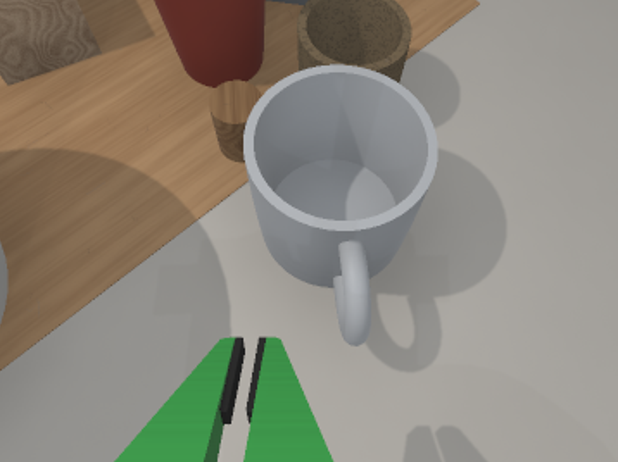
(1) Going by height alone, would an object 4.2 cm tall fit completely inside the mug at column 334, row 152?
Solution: yes
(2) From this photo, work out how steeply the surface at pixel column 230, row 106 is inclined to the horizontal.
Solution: 0°
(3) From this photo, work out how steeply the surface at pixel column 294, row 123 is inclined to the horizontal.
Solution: 89°
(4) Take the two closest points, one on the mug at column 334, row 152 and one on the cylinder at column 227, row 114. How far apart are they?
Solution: 1.5 cm
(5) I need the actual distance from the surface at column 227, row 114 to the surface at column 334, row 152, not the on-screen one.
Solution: 5.7 cm
